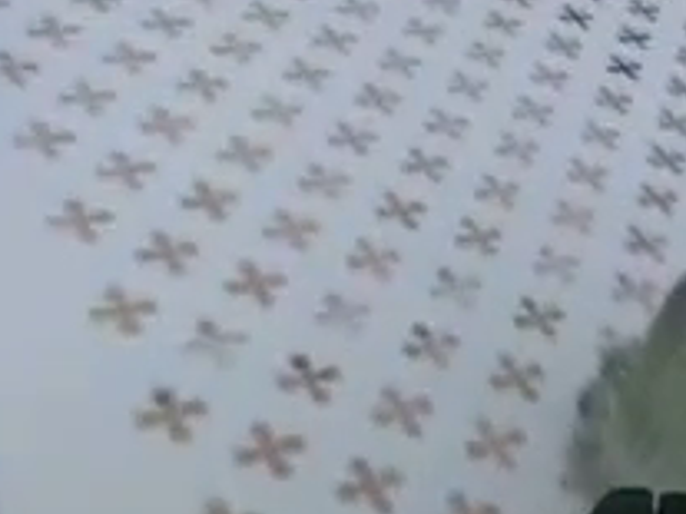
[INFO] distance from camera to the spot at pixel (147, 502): 11.0 centimetres
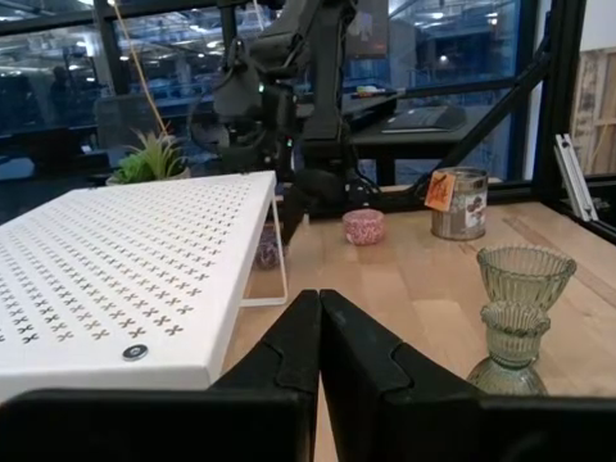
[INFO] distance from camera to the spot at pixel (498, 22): 307.7 centimetres
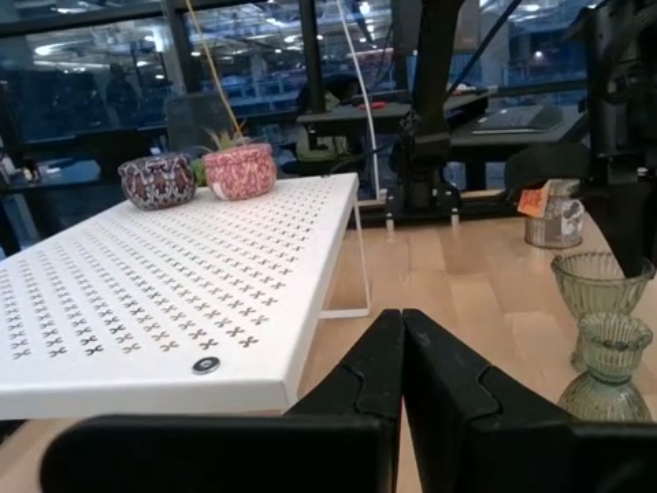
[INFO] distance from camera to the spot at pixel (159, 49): 317.8 centimetres
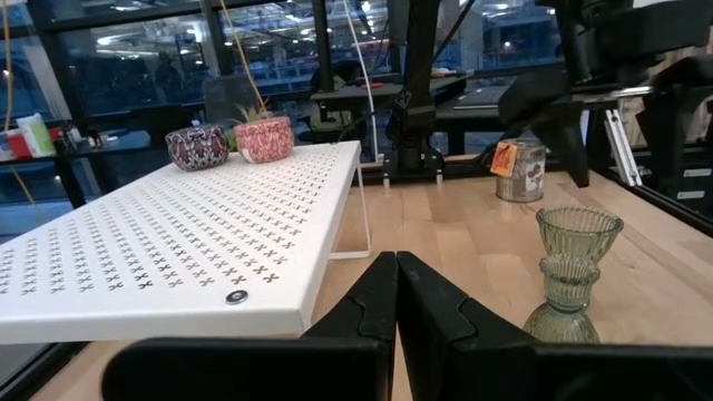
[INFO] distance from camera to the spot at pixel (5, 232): 321.5 centimetres
